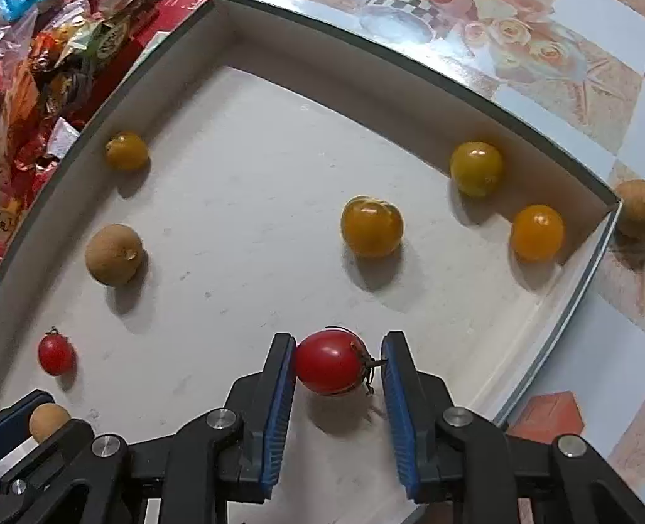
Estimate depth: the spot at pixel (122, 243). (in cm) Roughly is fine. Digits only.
15
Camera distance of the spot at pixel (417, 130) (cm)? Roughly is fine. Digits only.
15
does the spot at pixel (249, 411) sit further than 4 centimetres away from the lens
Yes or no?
yes
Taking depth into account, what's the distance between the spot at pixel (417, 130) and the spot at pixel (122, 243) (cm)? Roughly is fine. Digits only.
14
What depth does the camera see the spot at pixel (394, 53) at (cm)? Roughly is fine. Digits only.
13
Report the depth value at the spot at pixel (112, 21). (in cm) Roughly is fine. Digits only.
44
